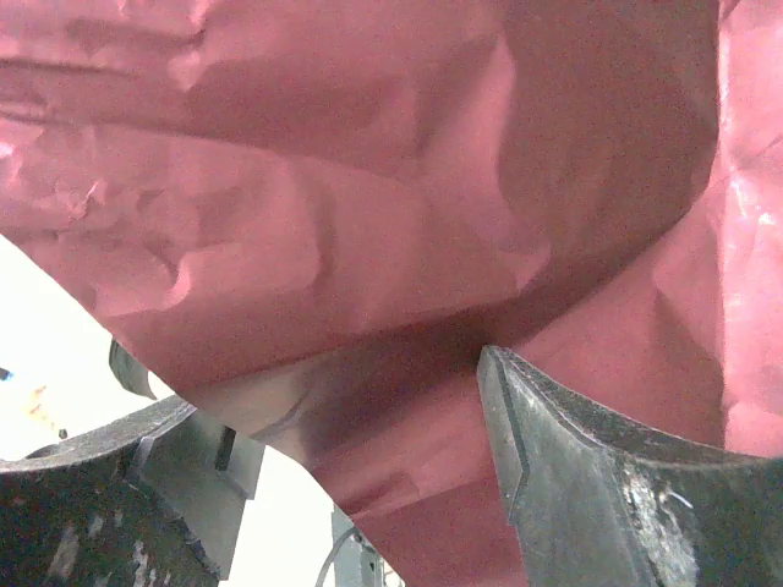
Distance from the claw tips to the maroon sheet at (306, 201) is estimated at 61 millimetres.
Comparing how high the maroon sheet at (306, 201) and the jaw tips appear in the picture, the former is higher.
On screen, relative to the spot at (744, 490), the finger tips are higher.
